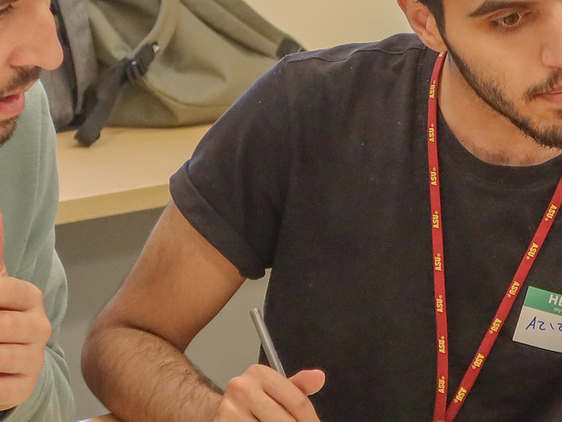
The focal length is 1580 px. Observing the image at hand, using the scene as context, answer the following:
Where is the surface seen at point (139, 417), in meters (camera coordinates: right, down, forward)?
(-0.14, 0.21, 1.67)

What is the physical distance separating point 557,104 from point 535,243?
169mm

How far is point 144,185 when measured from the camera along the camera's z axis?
7.88ft

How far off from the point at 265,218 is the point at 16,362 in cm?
58

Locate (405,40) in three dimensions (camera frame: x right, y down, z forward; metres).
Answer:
(0.15, -0.21, 1.96)

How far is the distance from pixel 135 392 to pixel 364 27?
6.79 feet

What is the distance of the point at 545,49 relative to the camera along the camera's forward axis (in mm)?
1680

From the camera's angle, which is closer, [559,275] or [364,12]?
[559,275]

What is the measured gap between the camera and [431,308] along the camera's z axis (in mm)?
1823

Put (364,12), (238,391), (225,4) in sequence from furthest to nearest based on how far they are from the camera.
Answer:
(364,12) > (225,4) > (238,391)

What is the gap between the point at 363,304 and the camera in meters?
1.86

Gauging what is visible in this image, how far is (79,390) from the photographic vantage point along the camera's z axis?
10.7 feet

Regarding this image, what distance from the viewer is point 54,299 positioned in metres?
1.67

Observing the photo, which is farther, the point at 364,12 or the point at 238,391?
the point at 364,12

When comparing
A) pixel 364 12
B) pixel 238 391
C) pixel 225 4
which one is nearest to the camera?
pixel 238 391

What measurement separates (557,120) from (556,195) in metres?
0.10

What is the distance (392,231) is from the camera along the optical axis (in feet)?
6.05

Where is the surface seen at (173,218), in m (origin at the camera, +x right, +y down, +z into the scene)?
(-0.13, 0.01, 1.92)

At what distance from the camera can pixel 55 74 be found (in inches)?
111

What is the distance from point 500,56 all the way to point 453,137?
0.15 meters

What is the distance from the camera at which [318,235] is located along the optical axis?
1.88 metres

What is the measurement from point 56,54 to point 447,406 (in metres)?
0.63
